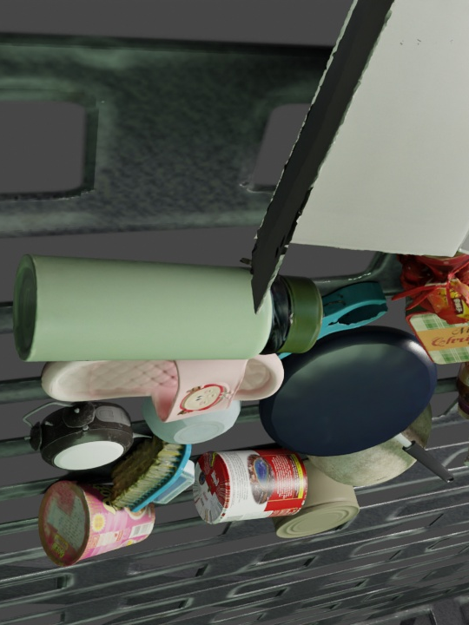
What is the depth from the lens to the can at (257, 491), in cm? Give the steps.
Edge pixels: (192, 489), (307, 481)
Real size parallel to the image plane: about 14.4 cm
Apparent size = sqrt((307 - 192)^2 + (489 - 481)^2) = 115 px
Focal length: about 800 px
Depth = focal length * real size / apparent size = 800 * 14.4 / 115 = 100.2 cm
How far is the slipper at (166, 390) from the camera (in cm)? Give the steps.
Edge pixels: (41, 385), (284, 376)
Real size parallel to the image plane: about 22.0 cm
Apparent size = sqrt((284 - 41)^2 + (385 - 376)^2) = 243 px
Depth = focal length * real size / apparent size = 800 * 22.0 / 243 = 72.4 cm
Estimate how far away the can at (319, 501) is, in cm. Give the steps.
Edge pixels: (316, 467), (279, 537)
Real size parallel to the image plane: about 11.4 cm
Apparent size = sqrt((316 - 279)^2 + (537 - 467)^2) = 79 px
Depth = focal length * real size / apparent size = 800 * 11.4 / 79 = 115.4 cm
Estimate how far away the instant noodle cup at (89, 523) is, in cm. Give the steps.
Edge pixels: (37, 521), (155, 521)
Real size parallel to the image plane: about 14.1 cm
Apparent size = 155 - 37 = 118 px
Depth = focal length * real size / apparent size = 800 * 14.1 / 118 = 95.6 cm
